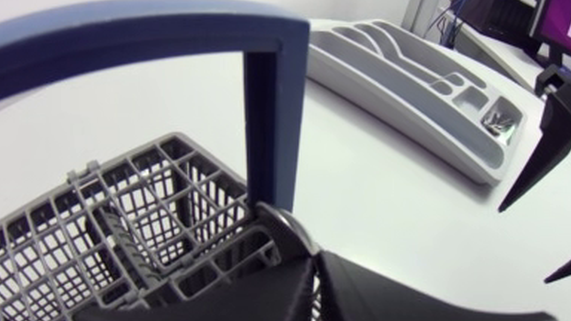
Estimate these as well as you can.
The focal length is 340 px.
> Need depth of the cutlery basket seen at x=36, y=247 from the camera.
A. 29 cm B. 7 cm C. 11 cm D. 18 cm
C. 11 cm
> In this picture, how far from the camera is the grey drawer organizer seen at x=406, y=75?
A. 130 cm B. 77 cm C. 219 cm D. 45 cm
D. 45 cm
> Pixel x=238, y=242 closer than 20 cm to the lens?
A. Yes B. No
A. Yes
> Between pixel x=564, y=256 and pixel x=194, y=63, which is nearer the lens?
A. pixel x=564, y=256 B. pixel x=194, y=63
A. pixel x=564, y=256
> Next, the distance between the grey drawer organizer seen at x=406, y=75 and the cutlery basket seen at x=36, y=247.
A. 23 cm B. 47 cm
B. 47 cm
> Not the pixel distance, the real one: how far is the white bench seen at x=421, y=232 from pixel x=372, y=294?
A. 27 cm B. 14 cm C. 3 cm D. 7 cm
A. 27 cm
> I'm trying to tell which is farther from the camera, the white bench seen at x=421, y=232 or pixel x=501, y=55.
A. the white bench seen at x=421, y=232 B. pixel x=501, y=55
B. pixel x=501, y=55
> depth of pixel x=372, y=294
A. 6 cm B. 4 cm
A. 6 cm
